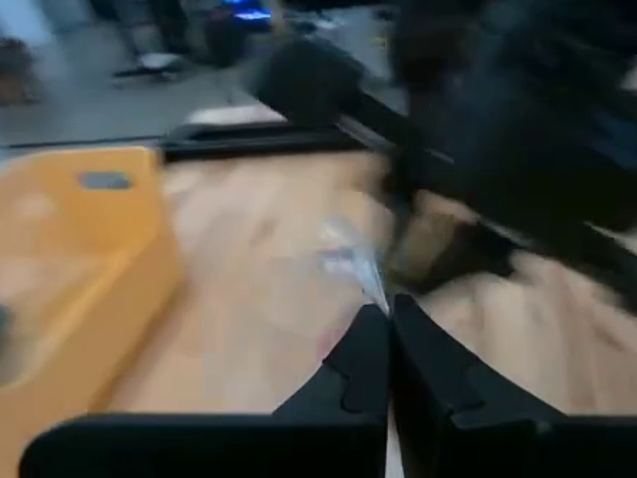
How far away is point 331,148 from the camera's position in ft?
2.001

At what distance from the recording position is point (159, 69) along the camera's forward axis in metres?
4.140

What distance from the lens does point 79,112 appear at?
393.7 centimetres

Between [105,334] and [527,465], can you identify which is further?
[105,334]

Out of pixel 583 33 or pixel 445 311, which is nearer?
pixel 583 33

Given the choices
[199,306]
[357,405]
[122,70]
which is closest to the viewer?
[357,405]

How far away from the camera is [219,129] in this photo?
704mm

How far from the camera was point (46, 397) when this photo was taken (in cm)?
30.1

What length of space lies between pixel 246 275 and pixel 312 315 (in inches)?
3.60

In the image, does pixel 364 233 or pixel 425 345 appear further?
pixel 364 233

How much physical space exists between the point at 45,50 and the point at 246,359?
5.617 meters

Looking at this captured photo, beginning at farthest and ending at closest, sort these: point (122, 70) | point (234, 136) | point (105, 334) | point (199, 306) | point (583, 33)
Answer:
point (122, 70), point (234, 136), point (199, 306), point (105, 334), point (583, 33)

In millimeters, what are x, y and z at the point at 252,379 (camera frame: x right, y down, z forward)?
(-48, 104, 344)

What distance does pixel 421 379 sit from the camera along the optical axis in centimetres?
6.9

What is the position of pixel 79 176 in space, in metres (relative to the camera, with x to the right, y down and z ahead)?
(-0.229, -0.060, 0.456)

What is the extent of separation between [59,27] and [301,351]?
5.789m

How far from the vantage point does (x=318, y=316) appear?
1.251 ft

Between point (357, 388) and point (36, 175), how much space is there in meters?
0.483

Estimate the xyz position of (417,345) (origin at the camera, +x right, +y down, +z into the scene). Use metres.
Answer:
(0.017, 0.019, 0.080)

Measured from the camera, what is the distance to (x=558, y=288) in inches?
13.91

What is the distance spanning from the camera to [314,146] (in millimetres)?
615

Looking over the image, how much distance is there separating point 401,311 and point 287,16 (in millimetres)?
1043

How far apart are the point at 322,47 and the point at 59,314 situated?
390 mm
